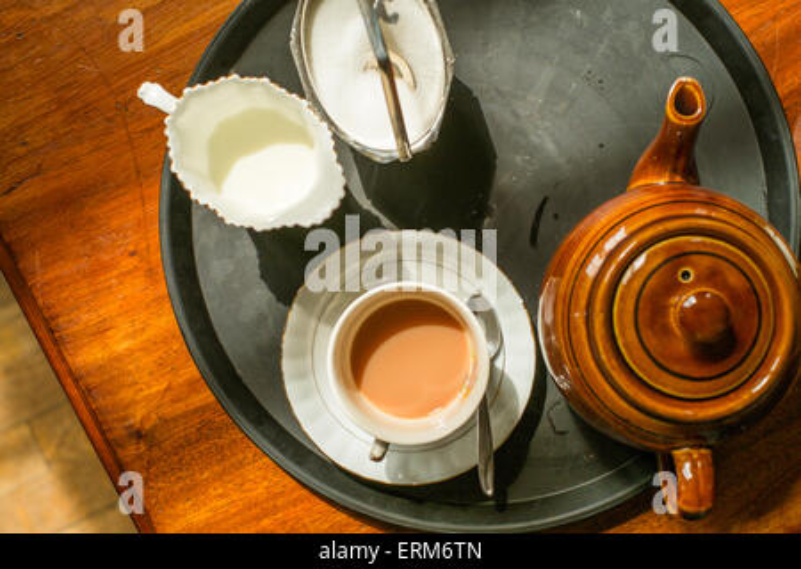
### Is the teapot spout farther from the camera than the point at (376, 338), or is it the other way around? Reply in plain English.
The point at (376, 338) is the farther one.

### Has the white saucer got more than 100cm of space between it and the camera?
Nope.

### distance from camera to the white teacup, in centimeters? Reply in plain English.
54.0cm or so.

### How far away does the point at (429, 24) sit from the point where this was shot, in centimeters? Reply in plain English.
54.8cm.

### Find the distance between the point at (351, 66) and the camera. (Unit: centimeters) Reply in plain English.
About 56.1cm from the camera.

### what is distance of the point at (760, 178) to the camera
(Unit: centimeters) Reply in plain English.
It's 57.0cm away.

### What's the as-the-crow-flies distance from the white teacup at (387, 420) to the teapot spout at (673, 139), in centimeters? Reply in plain English.
I get 21.3cm.

### what is distance between the point at (376, 338) and the white saucer at (319, 335)
(Unit: centimeters) Reply in plain English.
About 3.3cm, straight-line.

